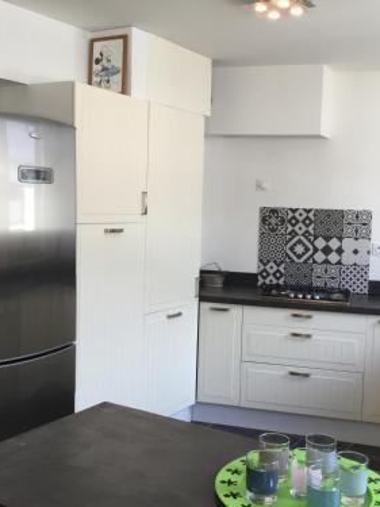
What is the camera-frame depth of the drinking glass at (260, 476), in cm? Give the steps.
Opposite edges: (263, 449), (263, 504)
Real size parallel to the image plane ≈ 10.7 cm
Size in pixels = 504 − 449 = 55 px
Focal length ≈ 650 px
Depth = focal length × real size / size in pixels = 650 × 10.7 / 55 = 126.5 cm
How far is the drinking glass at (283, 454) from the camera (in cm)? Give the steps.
Opposite edges: (280, 433), (279, 482)
Real size parallel to the image plane ≈ 10.3 cm
Size in pixels = √((280 − 279)² + (482 − 433)²) = 49 px
Depth = focal length × real size / size in pixels = 650 × 10.3 / 49 = 136.6 cm
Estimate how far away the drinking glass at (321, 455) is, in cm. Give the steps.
Opposite edges: (326, 435), (326, 471)
Real size parallel to the image plane ≈ 7.2 cm
Size in pixels = 471 − 435 = 36 px
Depth = focal length × real size / size in pixels = 650 × 7.2 / 36 = 130.0 cm
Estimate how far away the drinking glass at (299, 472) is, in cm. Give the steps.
Opposite edges: (298, 448), (298, 497)
Real size parallel to the image plane ≈ 9.9 cm
Size in pixels = 497 − 448 = 49 px
Depth = focal length × real size / size in pixels = 650 × 9.9 / 49 = 131.3 cm
